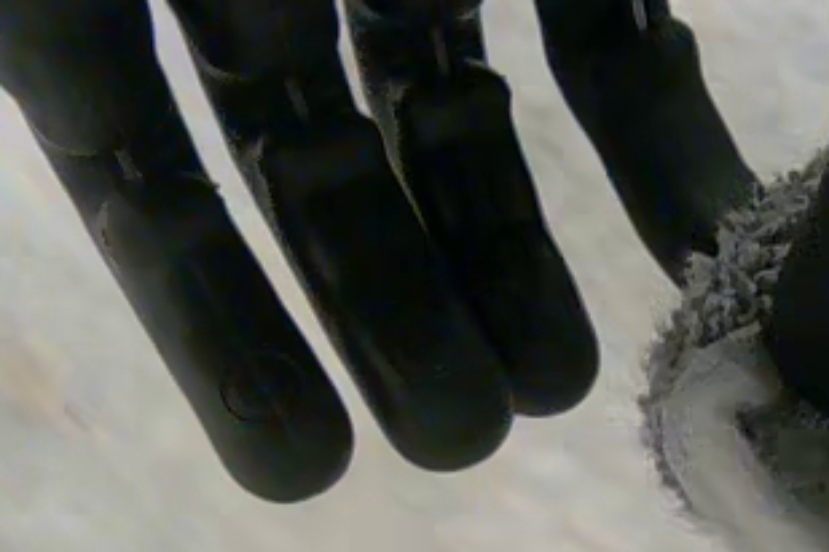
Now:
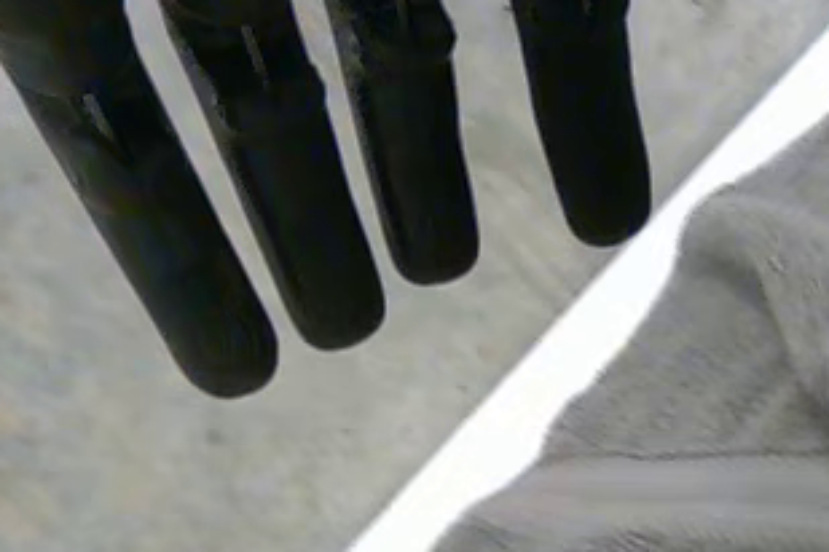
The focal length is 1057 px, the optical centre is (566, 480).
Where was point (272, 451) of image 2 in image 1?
out of view
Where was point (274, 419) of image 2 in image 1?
out of view
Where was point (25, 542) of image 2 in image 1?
out of view
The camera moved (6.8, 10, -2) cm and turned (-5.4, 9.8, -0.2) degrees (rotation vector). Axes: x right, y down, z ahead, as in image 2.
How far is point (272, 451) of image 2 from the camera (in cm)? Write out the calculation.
Same point in image 1: out of view, so can't triangulate
Depth ≈ 60.7 cm
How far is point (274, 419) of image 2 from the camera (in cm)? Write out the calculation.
Same point in image 1: out of view, so can't triangulate
Depth ≈ 60.7 cm
